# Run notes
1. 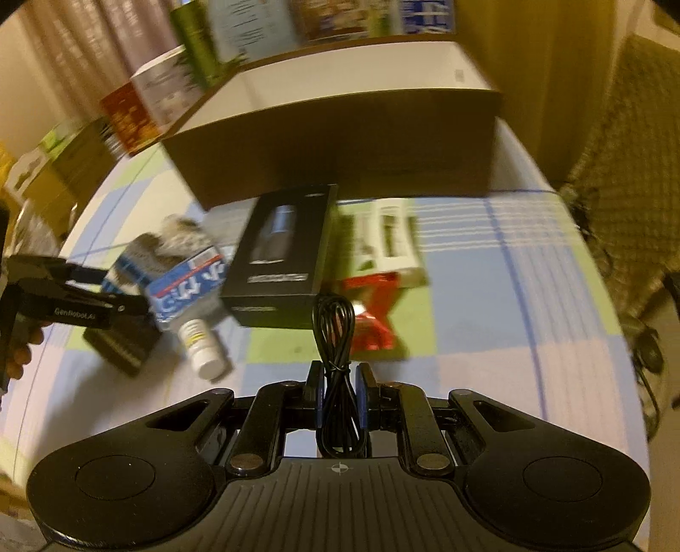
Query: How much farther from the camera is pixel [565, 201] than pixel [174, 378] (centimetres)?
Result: By about 41.8 centimetres.
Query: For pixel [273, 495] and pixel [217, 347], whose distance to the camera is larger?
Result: Farther: pixel [217, 347]
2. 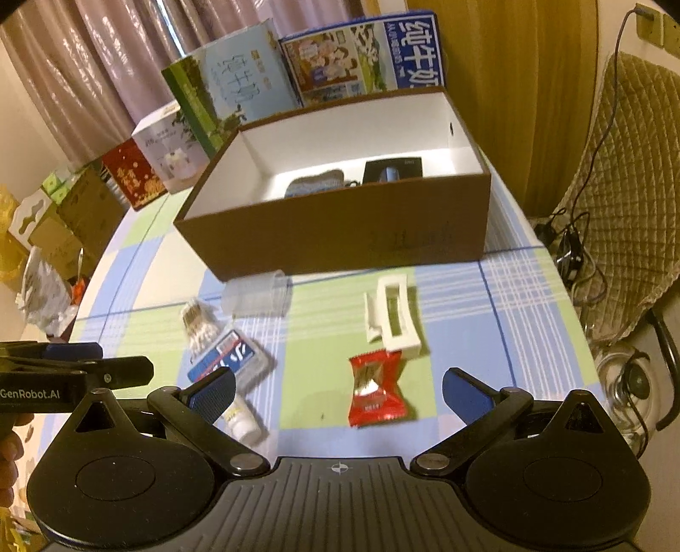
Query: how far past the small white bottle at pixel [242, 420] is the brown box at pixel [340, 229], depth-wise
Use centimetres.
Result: The brown box at pixel [340, 229] sits 4.7 centimetres further back.
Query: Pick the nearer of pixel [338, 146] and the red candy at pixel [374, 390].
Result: The red candy at pixel [374, 390] is the nearer one.
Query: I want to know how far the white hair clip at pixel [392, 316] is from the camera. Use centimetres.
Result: Roughly 30.6 centimetres from the viewpoint.
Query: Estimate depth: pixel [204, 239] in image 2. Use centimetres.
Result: 34.4 centimetres or so.
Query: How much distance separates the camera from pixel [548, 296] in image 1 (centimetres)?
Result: Approximately 21.9 centimetres.
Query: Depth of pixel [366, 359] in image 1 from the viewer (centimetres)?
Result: The camera is 22.6 centimetres from pixel [366, 359] in image 1.
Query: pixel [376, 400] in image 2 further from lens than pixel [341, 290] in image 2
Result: no
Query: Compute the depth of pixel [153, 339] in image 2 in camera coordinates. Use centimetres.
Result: About 39.6 centimetres from the camera.
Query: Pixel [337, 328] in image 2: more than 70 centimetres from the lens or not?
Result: no
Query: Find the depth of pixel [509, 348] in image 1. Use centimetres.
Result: The camera is 20.6 centimetres from pixel [509, 348] in image 1.
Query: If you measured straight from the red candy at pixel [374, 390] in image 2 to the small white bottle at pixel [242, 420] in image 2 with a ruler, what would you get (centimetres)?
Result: About 12.6 centimetres apart.
